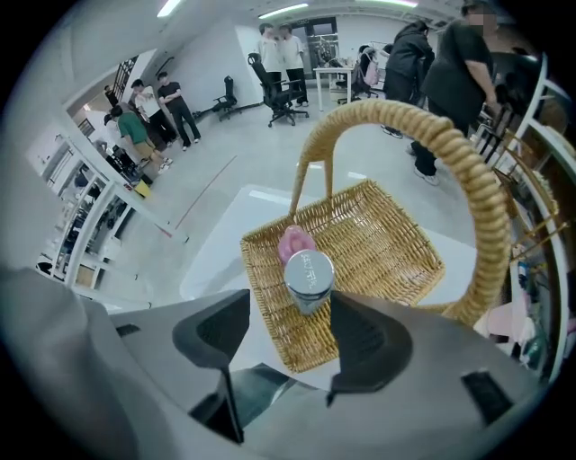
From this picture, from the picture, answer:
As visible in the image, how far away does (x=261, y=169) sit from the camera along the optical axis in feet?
4.308

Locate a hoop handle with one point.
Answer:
[450,144]

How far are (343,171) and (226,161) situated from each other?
1421mm

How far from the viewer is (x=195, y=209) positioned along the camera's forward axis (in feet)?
3.999

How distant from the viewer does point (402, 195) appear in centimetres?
87.6

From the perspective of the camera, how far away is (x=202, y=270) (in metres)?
0.387

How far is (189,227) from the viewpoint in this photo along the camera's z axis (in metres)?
1.113

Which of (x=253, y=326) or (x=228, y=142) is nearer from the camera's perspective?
(x=253, y=326)

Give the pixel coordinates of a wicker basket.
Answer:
(378, 238)

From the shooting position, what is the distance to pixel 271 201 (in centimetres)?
47.6

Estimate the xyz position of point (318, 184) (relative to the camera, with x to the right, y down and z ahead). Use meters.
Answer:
(0.245, -0.352, 1.072)

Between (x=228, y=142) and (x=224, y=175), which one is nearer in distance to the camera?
(x=224, y=175)

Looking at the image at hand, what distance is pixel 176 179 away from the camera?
170.9 centimetres

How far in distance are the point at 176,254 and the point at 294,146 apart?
5.398 ft

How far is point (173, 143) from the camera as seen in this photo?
2183 millimetres

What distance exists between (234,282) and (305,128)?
2.071 m

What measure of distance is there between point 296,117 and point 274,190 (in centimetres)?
228.6

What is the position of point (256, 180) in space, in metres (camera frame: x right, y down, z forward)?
(-0.311, -0.453, 1.240)

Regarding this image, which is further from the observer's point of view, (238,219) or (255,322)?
(238,219)

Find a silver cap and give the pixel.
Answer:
(309, 277)
